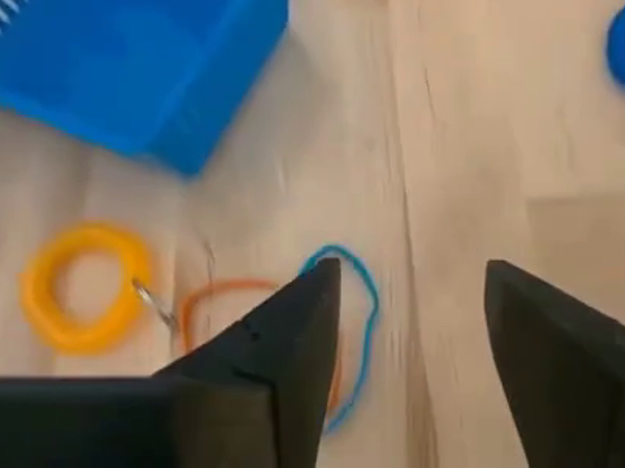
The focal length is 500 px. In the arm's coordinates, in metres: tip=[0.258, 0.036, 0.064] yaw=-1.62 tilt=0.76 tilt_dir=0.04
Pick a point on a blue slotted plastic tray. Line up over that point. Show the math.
Blue slotted plastic tray: at (101, 16)
Spot straight below the gripper: (420, 325)
Offset right in the image ≈ -0.150 m
Offset up in the image ≈ 0.146 m
Image right, in the arm's axes = (cos(yaw), sin(yaw)) = (cos(-1.62), sin(-1.62)) = (-0.049, -0.999)
Image up, in the arm's axes = (-sin(yaw), cos(yaw)) = (0.999, -0.049)
Move = offset right · image right + offset up · image up = -0.150 · (-0.049, -0.999) + 0.146 · (0.999, -0.049) = (0.153, 0.143) m
New position = tip + move = (0.258, 0.036) + (0.153, 0.143) = (0.411, 0.179) m
Distance to move = √(0.153² + 0.143²) = 0.209 m
Lined up before the move (within 0.02 m)? 0.209 ≥ 0.02, so no
